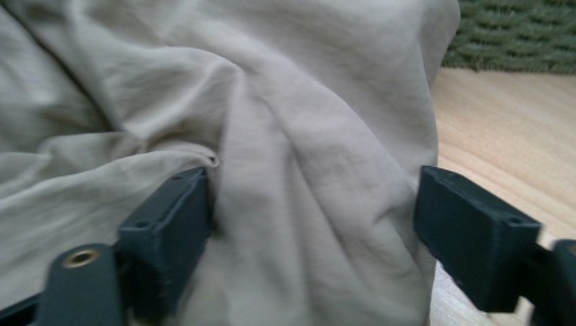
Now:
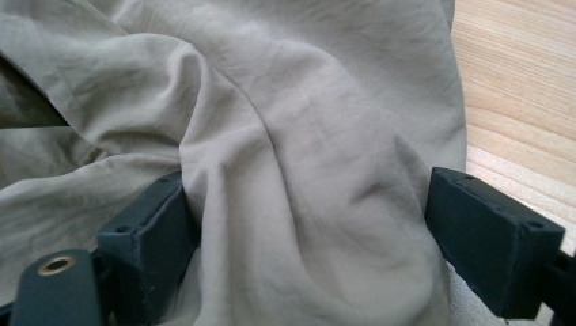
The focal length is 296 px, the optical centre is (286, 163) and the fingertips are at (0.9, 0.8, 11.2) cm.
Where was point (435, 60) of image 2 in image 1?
[422, 113]
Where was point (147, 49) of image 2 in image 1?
[191, 56]
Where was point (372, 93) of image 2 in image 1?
[372, 131]
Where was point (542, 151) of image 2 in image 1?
[494, 184]
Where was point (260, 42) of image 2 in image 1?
[288, 71]
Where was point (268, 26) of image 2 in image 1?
[294, 61]
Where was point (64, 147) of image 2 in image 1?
[106, 152]
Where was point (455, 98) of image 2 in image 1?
[432, 142]
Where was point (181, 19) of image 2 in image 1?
[222, 43]
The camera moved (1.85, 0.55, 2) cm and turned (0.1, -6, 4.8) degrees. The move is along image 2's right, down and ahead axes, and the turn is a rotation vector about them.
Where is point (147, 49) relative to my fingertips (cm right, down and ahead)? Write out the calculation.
Match in image 1: (191, 56)
Lens distortion: small
Without the rotation = (191, 56) rotated by (-0.1, 6, -4.8) degrees = (216, 66)
Disparity in x = 216 - 147 = 69 px
Pixels from centre = 216 - 286 = -70 px
Depth = (focal length * move right - pixels from centre * move ahead) / disparity = (296 * 1.85 - (-70) * 2) / 69 = (547.6 - (-140)) / 69 = 687.6 / 69 = 10.0 cm
Right of the camera = (x - centre x) * depth / focal length = (147 - 286) * 10.0 / 296 = -4.7 cm
Down from the camera = (y - centre y) * depth / focal length = (49 - 163) * 10.0 / 296 = -3.9 cm
From the fingertips = (right, down, depth) - fingertips = (-4.7, -3.9, 10.0) - (0.9, 0.8, 11.2) = (-5.6, -4.7, -1.2) cm
Between the fingers? no
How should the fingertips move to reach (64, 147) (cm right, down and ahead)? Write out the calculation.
Match in image 1: (106, 152)
Lens distortion: small
Without the rotation = (106, 152) rotated by (-0.1, 6, -4.8) degrees = (146, 166)
Disparity in x = 146 - 64 = 82 px
Pixels from centre = 146 - 286 = -140 px
Depth = (focal length * move right - pixels from centre * move ahead) / disparity = (296 * 1.85 - (-140) * 2) / 82 = (547.6 - (-280)) / 82 = 827.6 / 82 = 10.1 cm
Right of the camera = (x - centre x) * depth / focal length = (64 - 286) * 10.1 / 296 = -7.6 cm
Down from the camera = (y - centre y) * depth / focal length = (147 - 163) * 10.1 / 296 = -0.5 cm
From the fingertips = (right, down, depth) - fingertips = (-7.6, -0.5, 10.1) - (0.9, 0.8, 11.2) = (-8.5, -1.3, -1.1) cm
Between the fingers? no
